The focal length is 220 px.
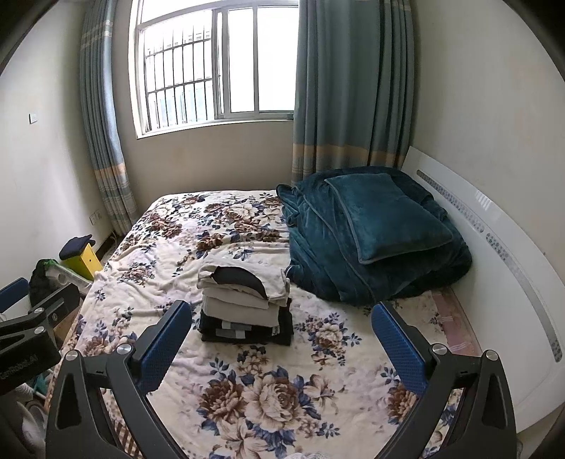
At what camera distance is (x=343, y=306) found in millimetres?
752

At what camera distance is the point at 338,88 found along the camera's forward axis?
3.655 ft

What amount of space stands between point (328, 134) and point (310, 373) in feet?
4.479

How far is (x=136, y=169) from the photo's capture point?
1543 mm

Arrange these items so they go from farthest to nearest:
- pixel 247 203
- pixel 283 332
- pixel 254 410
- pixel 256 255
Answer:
pixel 247 203
pixel 256 255
pixel 283 332
pixel 254 410

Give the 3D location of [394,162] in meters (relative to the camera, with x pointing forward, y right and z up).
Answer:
(1.401, 0.854, 0.570)

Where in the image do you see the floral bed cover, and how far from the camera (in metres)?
[268, 385], 0.530 metres

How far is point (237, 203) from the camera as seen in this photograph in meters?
1.315

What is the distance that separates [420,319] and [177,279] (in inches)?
39.21

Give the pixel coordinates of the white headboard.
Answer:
(494, 247)

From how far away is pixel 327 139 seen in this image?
4.386 ft

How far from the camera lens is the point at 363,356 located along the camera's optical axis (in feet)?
1.946

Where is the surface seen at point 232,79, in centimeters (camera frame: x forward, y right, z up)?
(126.0, -35.5, 117.4)

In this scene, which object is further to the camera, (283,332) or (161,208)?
(161,208)

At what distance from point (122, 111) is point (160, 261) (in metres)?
1.409

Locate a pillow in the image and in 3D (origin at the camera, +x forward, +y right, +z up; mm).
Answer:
(374, 232), at (698, 321, 20)

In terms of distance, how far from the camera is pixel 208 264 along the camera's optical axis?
0.634 metres

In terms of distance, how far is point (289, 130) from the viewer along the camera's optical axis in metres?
1.390

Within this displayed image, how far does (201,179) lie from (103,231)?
3.896 feet

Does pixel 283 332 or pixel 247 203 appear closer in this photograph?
pixel 283 332
